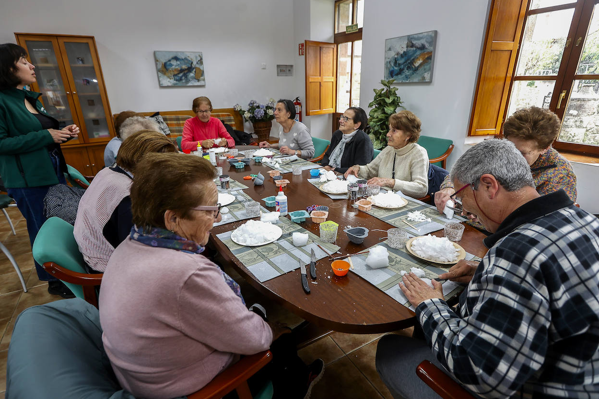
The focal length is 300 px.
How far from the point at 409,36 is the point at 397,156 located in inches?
96.0

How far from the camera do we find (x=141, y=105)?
539cm

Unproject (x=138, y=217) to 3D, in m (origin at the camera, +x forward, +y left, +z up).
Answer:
(0.85, 0.45, -0.05)

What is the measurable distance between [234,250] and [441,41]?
3673 millimetres

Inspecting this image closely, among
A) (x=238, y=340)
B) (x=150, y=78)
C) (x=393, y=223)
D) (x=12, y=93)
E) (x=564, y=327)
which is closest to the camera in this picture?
(x=564, y=327)

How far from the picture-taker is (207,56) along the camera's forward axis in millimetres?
5686

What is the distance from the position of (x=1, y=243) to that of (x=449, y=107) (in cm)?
450

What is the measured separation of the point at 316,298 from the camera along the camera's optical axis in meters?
1.02

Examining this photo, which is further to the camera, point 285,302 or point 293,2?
point 293,2

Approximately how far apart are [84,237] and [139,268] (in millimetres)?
836

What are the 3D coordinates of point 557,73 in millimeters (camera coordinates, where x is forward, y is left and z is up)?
(2886, -2566, 1254)

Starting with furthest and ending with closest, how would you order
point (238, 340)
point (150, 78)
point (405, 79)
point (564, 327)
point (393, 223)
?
point (150, 78), point (405, 79), point (393, 223), point (238, 340), point (564, 327)

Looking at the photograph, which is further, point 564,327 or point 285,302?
point 285,302

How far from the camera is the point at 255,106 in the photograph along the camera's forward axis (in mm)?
5877

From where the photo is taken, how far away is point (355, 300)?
1010 millimetres

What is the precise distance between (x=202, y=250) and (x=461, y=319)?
2.58 feet

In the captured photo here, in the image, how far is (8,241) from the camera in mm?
3235

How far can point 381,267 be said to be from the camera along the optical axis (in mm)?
1173

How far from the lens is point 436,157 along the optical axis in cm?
363

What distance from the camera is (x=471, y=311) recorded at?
2.64ft

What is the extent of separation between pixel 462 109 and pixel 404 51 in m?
1.16

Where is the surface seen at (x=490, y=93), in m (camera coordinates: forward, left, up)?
(3.37, -2.21, 1.22)

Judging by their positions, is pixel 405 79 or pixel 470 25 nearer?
pixel 470 25
